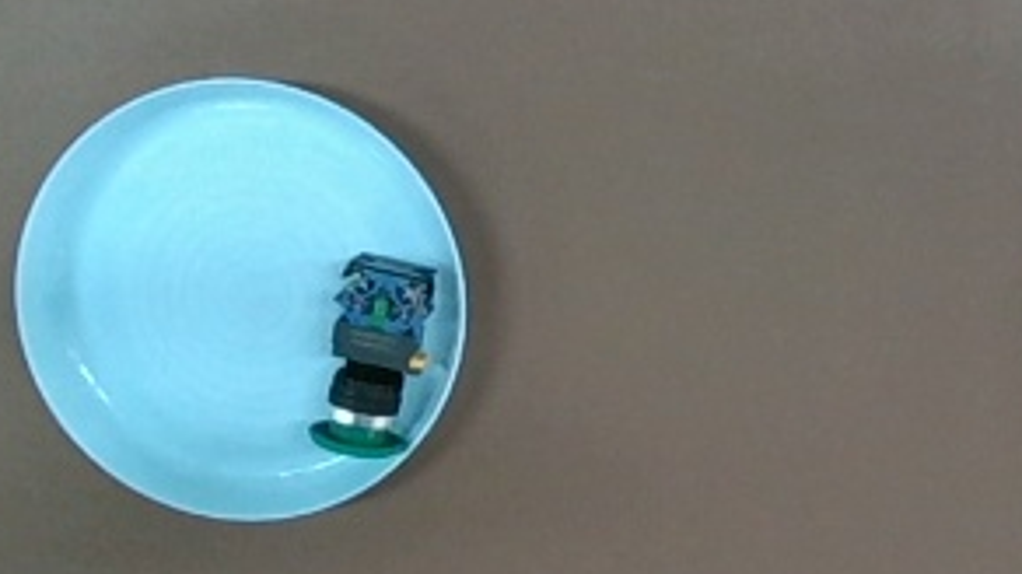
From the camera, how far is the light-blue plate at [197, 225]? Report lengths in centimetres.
56 cm

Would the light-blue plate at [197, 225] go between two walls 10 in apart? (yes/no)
Yes

